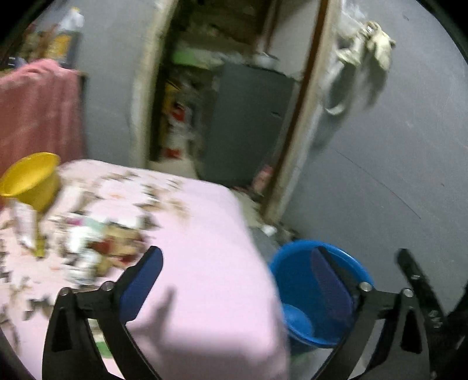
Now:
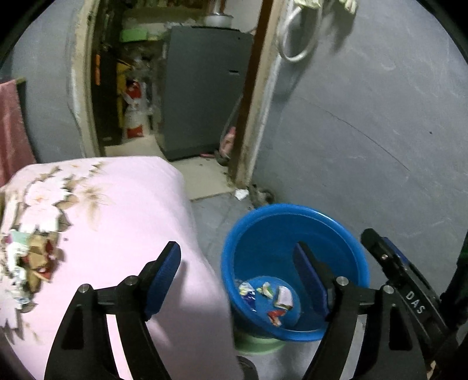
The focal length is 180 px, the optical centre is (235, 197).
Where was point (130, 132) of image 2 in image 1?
[169, 152]
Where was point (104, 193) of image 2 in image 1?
[190, 207]
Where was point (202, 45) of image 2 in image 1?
[251, 84]
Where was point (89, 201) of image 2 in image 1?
[175, 211]
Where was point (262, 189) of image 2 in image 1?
[288, 228]
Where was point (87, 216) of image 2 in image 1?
[177, 223]
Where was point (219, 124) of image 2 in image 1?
[256, 162]
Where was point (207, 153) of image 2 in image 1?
[240, 187]
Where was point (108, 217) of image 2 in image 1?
[198, 227]
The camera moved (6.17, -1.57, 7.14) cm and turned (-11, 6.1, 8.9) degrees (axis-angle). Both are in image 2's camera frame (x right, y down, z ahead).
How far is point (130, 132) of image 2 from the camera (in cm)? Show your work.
Same point in image 1: (169, 152)
Lens distortion: too large to triangulate
Depth by eye ≈ 123.8 cm
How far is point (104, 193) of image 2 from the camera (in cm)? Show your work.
Same point in image 1: (190, 207)
Lens distortion: too large to triangulate
Depth by eye ≈ 16.7 cm
